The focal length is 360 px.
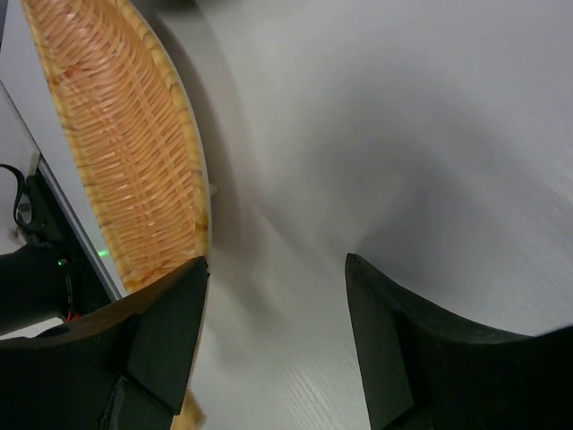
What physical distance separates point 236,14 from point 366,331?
153 millimetres

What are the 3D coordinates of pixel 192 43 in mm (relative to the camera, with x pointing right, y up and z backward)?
(-52, 94, -189)

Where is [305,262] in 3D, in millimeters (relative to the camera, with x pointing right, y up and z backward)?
(8, -22, -169)

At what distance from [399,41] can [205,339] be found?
0.20 metres

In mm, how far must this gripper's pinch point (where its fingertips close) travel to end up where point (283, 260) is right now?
27

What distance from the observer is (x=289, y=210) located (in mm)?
169

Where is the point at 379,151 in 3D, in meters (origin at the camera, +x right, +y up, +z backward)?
(0.036, 0.026, -0.139)

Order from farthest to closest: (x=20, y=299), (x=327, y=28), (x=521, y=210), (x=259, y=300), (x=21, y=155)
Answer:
(x=21, y=155), (x=20, y=299), (x=259, y=300), (x=327, y=28), (x=521, y=210)

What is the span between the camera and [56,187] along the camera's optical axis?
31.9cm

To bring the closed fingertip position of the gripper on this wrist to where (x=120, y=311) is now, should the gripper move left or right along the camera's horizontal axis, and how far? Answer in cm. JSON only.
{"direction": "left", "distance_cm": 3.7}

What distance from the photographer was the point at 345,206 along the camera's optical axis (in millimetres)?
152

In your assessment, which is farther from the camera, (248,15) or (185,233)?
(185,233)

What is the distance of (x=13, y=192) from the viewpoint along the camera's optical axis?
1.268 feet

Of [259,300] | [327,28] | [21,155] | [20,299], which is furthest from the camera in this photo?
[21,155]

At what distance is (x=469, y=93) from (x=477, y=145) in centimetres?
1.8

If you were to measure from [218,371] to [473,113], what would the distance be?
0.20 meters

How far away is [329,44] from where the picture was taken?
14.3cm

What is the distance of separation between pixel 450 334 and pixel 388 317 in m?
0.02

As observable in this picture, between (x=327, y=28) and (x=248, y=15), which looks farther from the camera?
(x=248, y=15)

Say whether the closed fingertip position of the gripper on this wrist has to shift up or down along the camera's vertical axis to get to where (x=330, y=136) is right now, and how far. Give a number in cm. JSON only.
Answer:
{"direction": "up", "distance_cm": 5.4}

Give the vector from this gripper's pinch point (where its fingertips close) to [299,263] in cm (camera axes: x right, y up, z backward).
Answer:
(1.1, -0.3, -2.2)

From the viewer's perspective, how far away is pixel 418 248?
0.14 metres

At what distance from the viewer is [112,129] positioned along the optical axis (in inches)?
8.29

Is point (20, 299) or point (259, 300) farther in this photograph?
point (20, 299)

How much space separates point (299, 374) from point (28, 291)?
21.9 cm

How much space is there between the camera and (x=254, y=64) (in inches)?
6.58

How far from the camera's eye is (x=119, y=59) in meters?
0.20
